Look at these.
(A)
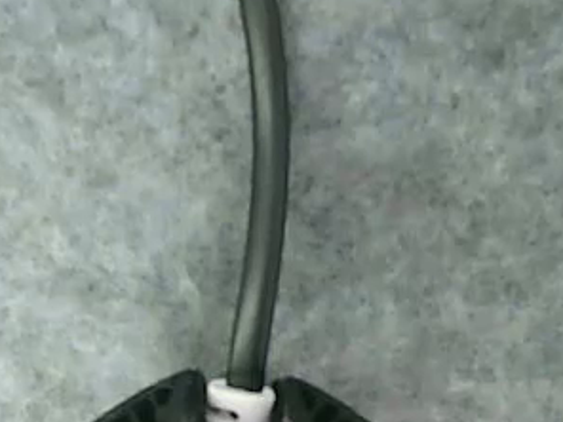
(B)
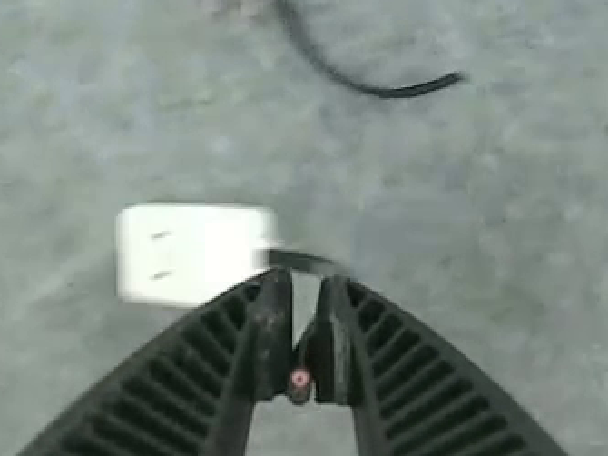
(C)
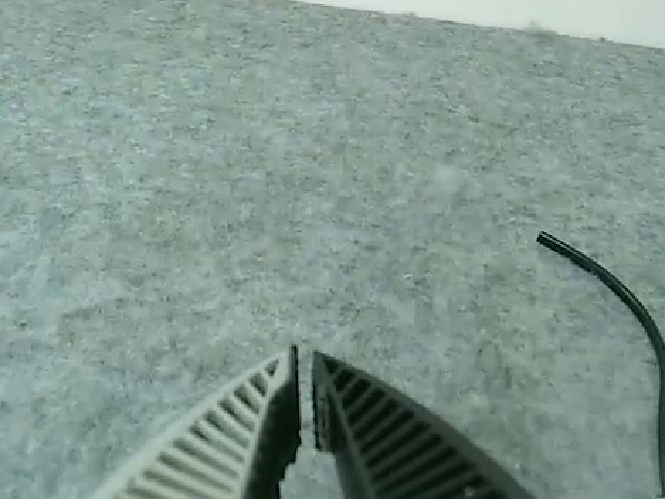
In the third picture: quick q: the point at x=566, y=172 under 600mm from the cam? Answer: yes
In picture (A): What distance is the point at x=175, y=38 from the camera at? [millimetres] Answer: 118mm
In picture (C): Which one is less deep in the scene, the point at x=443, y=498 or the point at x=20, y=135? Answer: the point at x=443, y=498
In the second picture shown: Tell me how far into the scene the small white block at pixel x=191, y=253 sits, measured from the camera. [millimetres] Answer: 272mm
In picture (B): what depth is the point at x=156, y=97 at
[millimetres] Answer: 270mm
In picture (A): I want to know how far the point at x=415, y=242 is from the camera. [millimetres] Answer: 120mm
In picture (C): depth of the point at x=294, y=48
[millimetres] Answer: 359mm
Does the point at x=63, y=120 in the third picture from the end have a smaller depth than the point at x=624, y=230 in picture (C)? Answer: yes
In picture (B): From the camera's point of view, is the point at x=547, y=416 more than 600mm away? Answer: no
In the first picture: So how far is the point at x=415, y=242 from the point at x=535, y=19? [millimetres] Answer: 34mm
